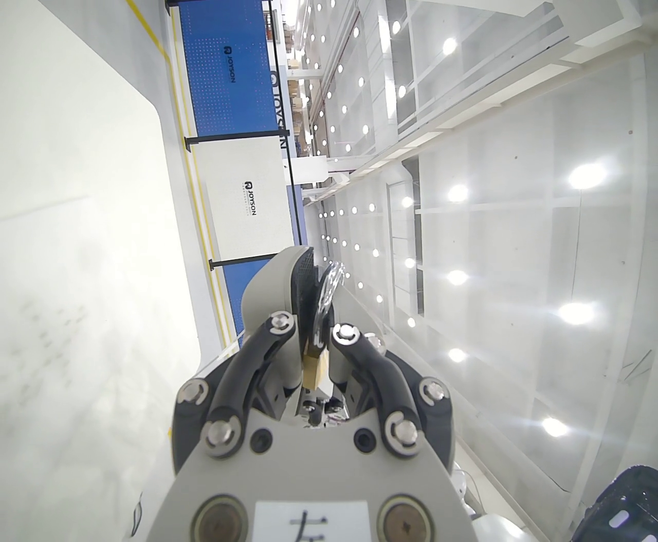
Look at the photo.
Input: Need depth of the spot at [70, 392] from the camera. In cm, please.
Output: It's roughly 22.1 centimeters from the lens.
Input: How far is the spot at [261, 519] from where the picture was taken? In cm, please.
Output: It's 4.6 centimeters away.
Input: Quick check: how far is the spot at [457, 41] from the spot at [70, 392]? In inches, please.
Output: 230.9 inches or so.
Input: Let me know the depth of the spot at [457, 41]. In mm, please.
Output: Maybe 3772 millimeters.
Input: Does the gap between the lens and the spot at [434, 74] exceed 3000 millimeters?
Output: Yes
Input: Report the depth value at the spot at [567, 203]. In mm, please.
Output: About 3168 millimeters.
